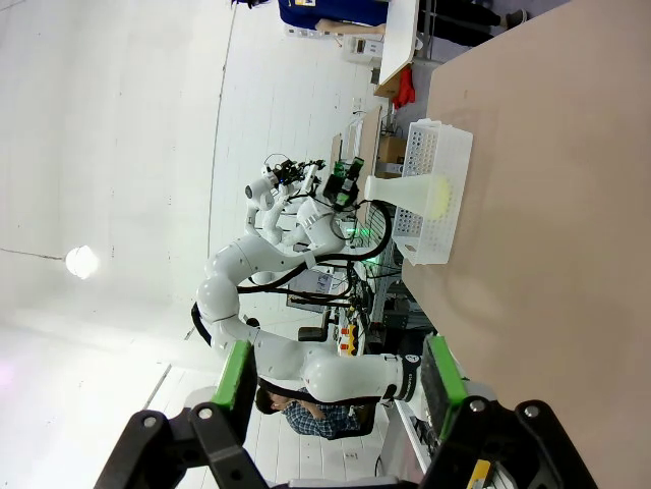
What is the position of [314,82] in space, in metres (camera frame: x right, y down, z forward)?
(-0.143, -1.894, 3.845)

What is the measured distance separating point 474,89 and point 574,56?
30.6 cm

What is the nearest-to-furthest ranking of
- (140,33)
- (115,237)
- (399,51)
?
(399,51)
(140,33)
(115,237)

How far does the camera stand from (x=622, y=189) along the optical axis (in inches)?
11.10

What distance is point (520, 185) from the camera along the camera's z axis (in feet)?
1.576

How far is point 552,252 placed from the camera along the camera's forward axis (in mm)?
396

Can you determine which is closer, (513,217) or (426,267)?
(513,217)

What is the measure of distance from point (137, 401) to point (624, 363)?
3.370m

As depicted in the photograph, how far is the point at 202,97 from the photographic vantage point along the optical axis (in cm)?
370.6

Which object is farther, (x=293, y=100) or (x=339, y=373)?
(x=293, y=100)

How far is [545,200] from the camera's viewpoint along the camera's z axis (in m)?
0.418

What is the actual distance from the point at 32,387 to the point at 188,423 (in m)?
3.633

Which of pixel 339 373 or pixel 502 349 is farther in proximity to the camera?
pixel 339 373

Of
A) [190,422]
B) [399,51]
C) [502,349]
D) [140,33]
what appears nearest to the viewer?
[190,422]

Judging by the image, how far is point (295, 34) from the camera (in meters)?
3.614

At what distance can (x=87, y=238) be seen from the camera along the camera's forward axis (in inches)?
155.53

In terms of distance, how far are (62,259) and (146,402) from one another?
100.80 inches

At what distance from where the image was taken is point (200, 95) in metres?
3.696

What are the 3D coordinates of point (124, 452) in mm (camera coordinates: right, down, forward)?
(-53, 53, 76)

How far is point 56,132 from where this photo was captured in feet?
11.458

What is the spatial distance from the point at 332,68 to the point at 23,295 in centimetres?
495.9

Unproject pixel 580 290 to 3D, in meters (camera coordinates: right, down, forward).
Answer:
(0.280, 0.044, 0.339)

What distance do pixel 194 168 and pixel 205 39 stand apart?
151.1cm
